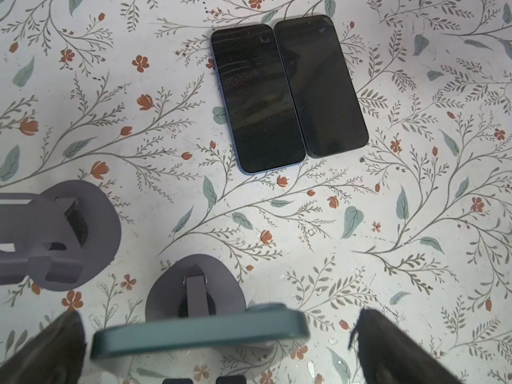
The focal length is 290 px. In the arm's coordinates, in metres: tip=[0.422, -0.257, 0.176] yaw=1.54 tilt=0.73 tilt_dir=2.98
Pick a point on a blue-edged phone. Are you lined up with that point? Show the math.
Blue-edged phone: at (247, 59)
Where the gripper would land if it went straight down: (222, 329)
Error right in the picture ≈ 0.047 m
Error up in the picture ≈ 0.198 m
Picture right, in the arm's axes = (cos(yaw), sin(yaw)) = (cos(1.54), sin(1.54)) = (0.031, 1.000)
Picture up, in the arm's axes = (-sin(yaw), cos(yaw)) = (-1.000, 0.031)
Move = error right × picture right + error up × picture up = 0.047 × (0.031, 1.000) + 0.198 × (-1.000, 0.031) = (-0.197, 0.053) m
New position = tip + move = (0.422, -0.257) + (-0.197, 0.053) = (0.225, -0.204) m
Distance to move = √((-0.197)² + 0.053²) = 0.204 m
Lined up (within 0.02 m)? 0.204 ≥ 0.02, so no
